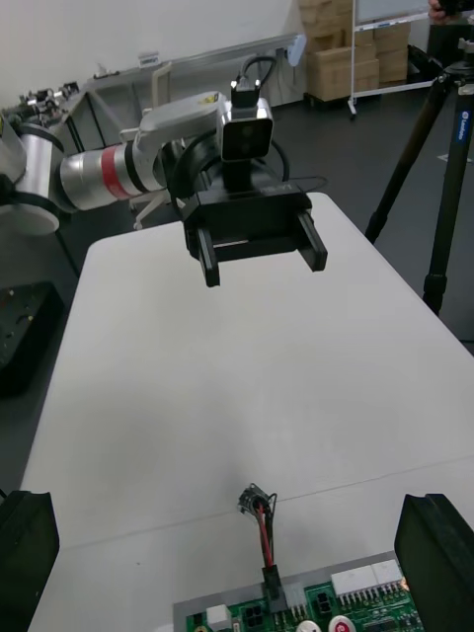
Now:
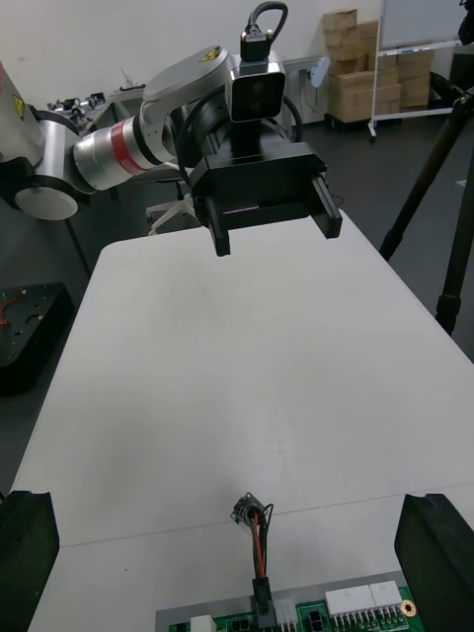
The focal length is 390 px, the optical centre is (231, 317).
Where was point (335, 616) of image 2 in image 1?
[341, 596]
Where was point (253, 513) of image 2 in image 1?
[258, 504]
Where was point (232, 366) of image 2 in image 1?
[228, 359]
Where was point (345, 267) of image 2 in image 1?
[332, 253]
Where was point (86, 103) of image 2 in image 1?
[59, 93]
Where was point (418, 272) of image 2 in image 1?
[404, 250]
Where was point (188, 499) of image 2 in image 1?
[193, 492]
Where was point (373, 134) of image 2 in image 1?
[354, 112]
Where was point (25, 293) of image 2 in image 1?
[12, 294]
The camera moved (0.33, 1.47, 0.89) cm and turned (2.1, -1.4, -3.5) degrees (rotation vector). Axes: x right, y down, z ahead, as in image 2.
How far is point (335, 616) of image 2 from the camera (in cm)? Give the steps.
In image 1: (341, 596)
Lens distortion: too large to triangulate
Depth by eye ≈ 26.0 cm
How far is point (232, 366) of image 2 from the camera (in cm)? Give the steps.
In image 1: (228, 359)
Lens distortion: small
Without the rotation = (228, 359) rotated by (-2.1, 1.4, 3.5) degrees = (235, 374)
Parallax in y = 374 - 366 = 8 px, too small to triangulate
Depth by eye ≈ 68.8 cm
